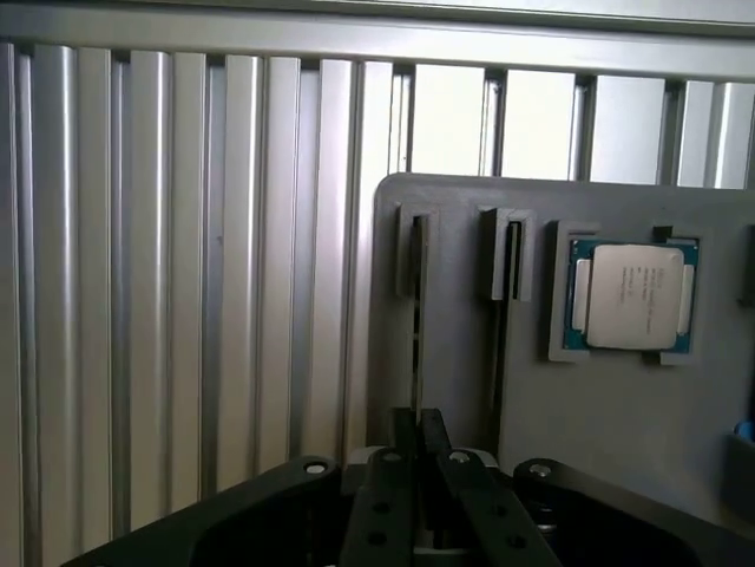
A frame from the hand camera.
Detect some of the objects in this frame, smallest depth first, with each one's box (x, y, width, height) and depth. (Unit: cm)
1. silver computer processor: [586, 245, 98, 105]; 18.5 cm
2. blue plastic part: [564, 240, 136, 113]; 18.9 cm

